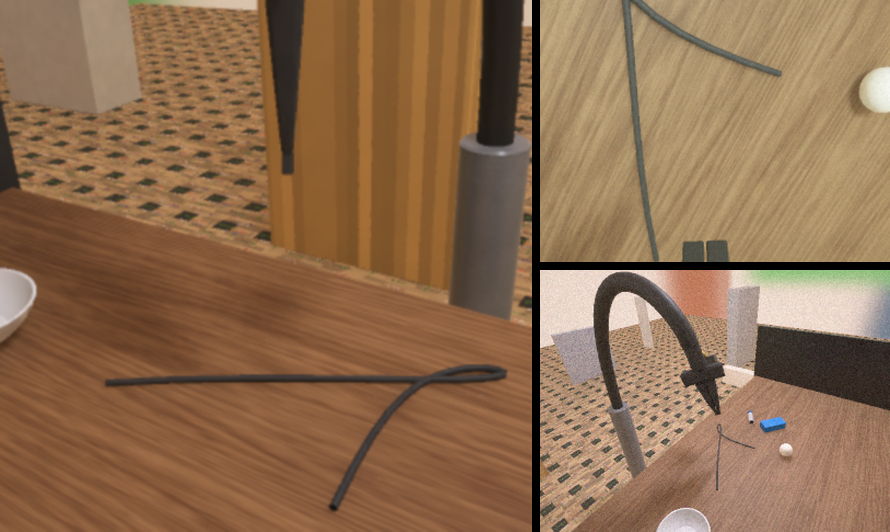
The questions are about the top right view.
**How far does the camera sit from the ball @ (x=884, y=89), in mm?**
I'd say 338 mm.

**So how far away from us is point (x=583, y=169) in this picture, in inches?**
I'd estimate 11.8 in.

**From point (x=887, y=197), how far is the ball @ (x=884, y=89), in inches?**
Roughly 6.9 in.

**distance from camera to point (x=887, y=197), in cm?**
45.1 cm from the camera.

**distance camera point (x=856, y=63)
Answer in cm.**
Point (x=856, y=63) sits about 36.2 cm away.

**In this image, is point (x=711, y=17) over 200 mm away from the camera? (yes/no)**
Yes.

